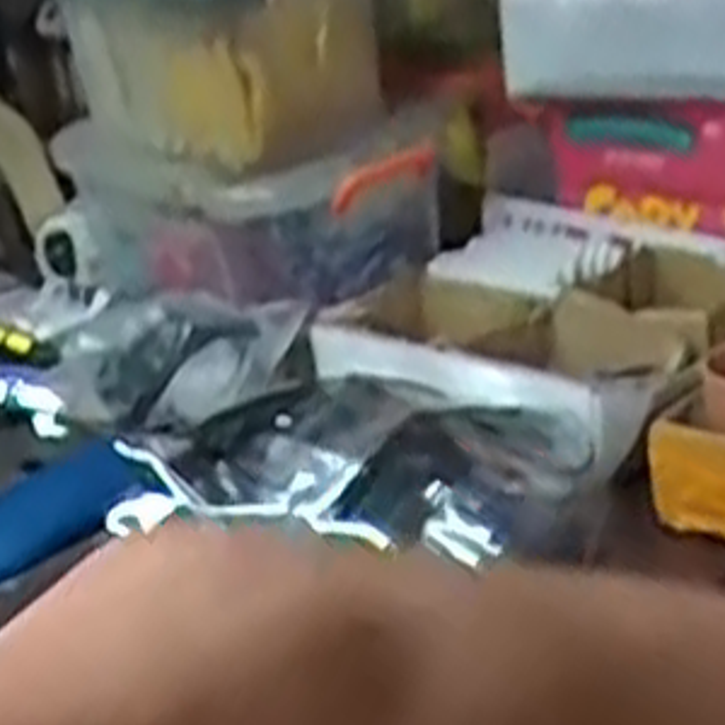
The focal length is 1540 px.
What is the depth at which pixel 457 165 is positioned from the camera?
1.55 m

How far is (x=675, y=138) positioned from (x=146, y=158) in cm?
47.4

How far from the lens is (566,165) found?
1.42 m

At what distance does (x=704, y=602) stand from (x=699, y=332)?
0.94 metres

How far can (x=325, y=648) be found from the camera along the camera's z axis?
151mm

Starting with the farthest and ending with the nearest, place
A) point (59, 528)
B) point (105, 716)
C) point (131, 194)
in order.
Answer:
point (131, 194) → point (59, 528) → point (105, 716)

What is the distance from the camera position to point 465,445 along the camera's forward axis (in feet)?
3.22

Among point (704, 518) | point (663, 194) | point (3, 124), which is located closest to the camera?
point (704, 518)

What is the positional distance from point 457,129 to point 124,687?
1416 mm

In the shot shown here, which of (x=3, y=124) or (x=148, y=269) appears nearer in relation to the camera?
(x=148, y=269)

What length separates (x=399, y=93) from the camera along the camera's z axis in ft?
5.23

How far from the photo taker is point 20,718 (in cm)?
14.6

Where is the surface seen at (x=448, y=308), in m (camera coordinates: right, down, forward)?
(0.072, -0.045, 1.294)

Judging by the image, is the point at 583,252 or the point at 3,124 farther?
the point at 3,124

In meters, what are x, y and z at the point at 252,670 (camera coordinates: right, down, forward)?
(-0.011, 0.030, 0.148)

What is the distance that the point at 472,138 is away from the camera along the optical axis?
59.45 inches

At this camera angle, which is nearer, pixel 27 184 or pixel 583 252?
pixel 583 252

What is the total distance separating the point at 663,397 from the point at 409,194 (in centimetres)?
41.8

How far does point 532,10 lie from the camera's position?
1.36m

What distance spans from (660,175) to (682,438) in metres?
0.43

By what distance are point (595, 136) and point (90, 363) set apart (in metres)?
0.50

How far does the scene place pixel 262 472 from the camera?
103.7 cm

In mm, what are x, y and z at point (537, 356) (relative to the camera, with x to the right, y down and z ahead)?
(139, -5, 1216)
